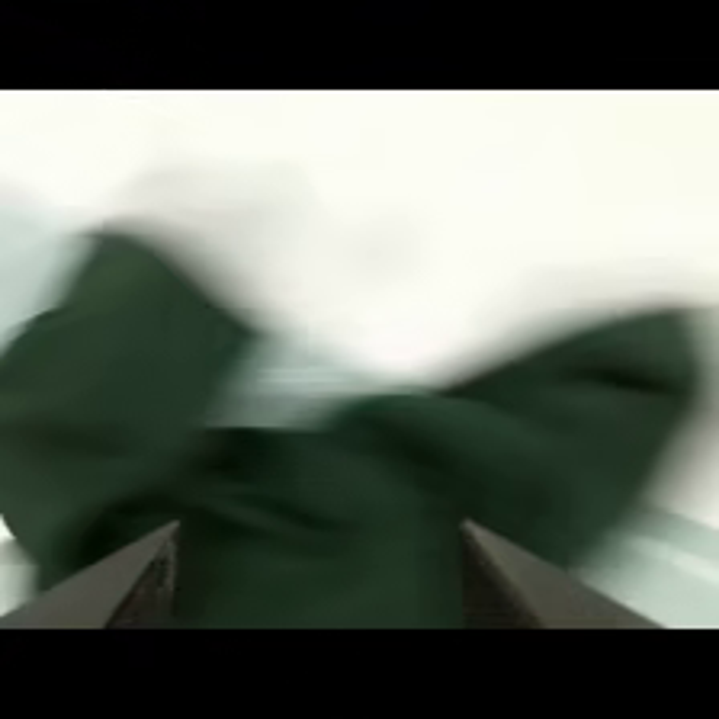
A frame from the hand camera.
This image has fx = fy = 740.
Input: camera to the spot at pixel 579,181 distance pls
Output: Approx. 32.6 centimeters
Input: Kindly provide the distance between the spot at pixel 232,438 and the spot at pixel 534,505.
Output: Approx. 15.4 centimeters
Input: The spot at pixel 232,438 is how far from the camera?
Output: Approx. 38.5 centimeters
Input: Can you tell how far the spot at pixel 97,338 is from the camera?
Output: Approx. 38.2 centimeters
